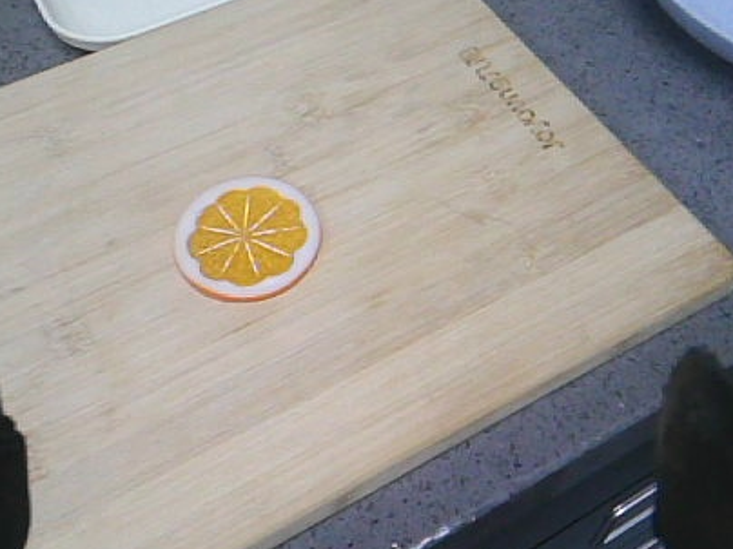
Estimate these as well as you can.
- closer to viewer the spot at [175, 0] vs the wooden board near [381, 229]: wooden board near [381, 229]
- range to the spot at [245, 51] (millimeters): 410
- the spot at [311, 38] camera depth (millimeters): 413
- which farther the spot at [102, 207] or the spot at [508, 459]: spot at [102, 207]
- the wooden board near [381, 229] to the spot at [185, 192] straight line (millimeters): 82
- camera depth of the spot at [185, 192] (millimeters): 364
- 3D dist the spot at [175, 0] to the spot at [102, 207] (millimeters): 140
